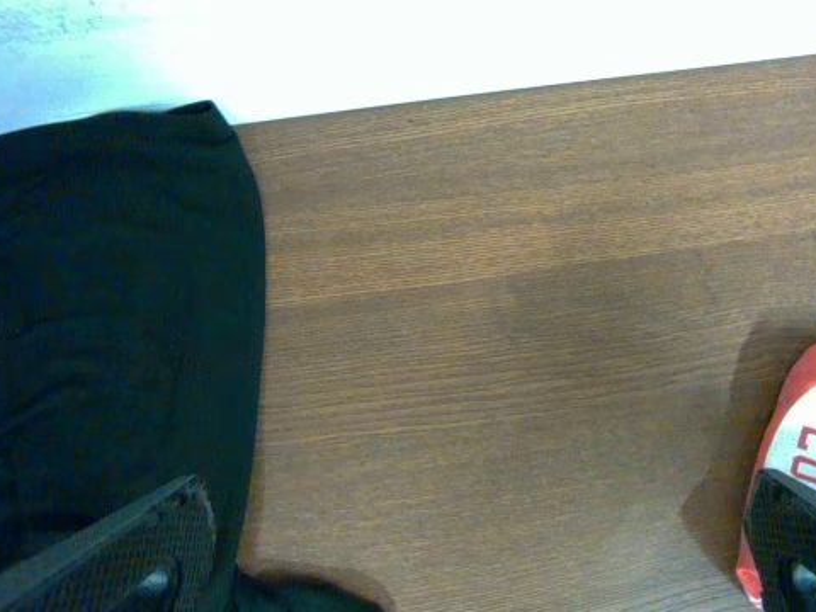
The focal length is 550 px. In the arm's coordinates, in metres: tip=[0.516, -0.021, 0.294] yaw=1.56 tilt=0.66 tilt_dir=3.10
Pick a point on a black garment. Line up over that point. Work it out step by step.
Black garment: at (102, 218)
Where the gripper would land: (470, 440)
Gap right in the picture ≈ -0.272 m
Gap up in the picture ≈ 0.155 m
Picture right, in the arm's axes = (cos(yaw), sin(yaw)) = (cos(1.56), sin(1.56)) = (0.011, 1.000)
Picture up, in the arm's axes = (-sin(yaw), cos(yaw)) = (-1.000, 0.011)
Move = gap right * picture right + gap up * picture up = -0.272 * (0.011, 1.000) + 0.155 * (-1.000, 0.011) = (-0.158, -0.270) m
Target = tip + move = (0.516, -0.021) + (-0.158, -0.270) = (0.358, -0.291) m
Distance to move = sqrt((-0.158)^2 + (-0.270)^2) = 0.313 m
Lined up already (within 0.02 m)? 0.313 >= 0.02, so no
